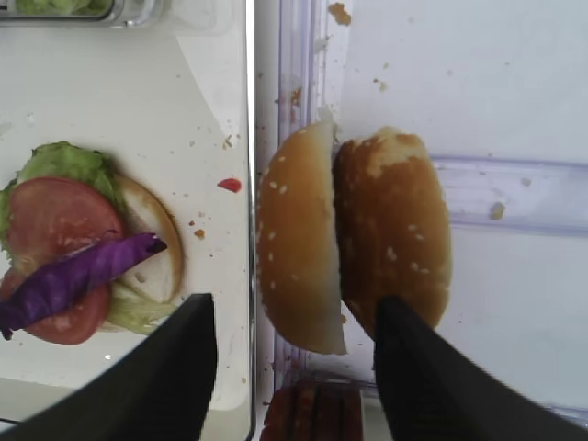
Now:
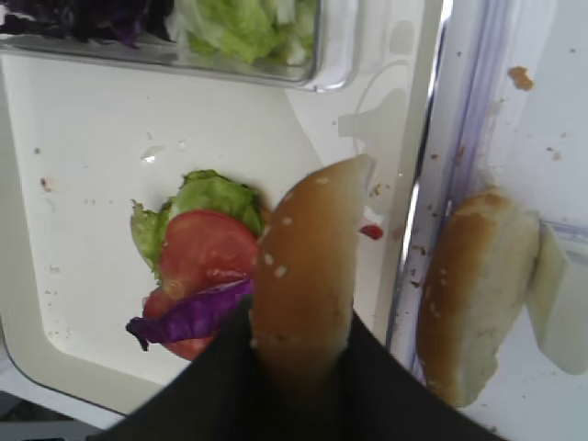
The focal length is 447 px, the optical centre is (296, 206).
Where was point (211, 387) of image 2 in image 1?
on the gripper
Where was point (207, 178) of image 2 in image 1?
[57, 149]
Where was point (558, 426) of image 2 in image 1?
hidden
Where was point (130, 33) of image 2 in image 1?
out of view
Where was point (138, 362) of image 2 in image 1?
[18, 363]
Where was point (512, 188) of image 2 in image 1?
[350, 124]
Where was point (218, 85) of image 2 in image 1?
[57, 50]
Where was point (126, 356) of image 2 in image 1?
[8, 360]
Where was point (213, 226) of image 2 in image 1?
[58, 191]
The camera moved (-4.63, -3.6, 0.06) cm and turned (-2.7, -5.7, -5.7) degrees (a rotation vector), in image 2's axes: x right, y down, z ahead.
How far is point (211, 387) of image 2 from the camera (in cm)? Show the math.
Match in image 1: it moves with the camera, so can't triangulate
Depth by eye ~ 7.5 cm
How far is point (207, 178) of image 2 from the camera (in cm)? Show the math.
Match in image 1: (57, 149)
Lens distortion: small
Without the rotation = (57, 149) rotated by (2.7, 5.7, 5.7) degrees = (117, 110)
Shift in x = 117 - 207 = -90 px
Pixels from centre = 117 - 296 = -179 px
Depth = (focal length * move right - pixels from centre * move ahead) / shift = (447 * (-4.63) - (-179) * 0.06) / (-90) = (-2069.61 - (-10.74)) / (-90) = -2058.87 / (-90) = 22.9 cm
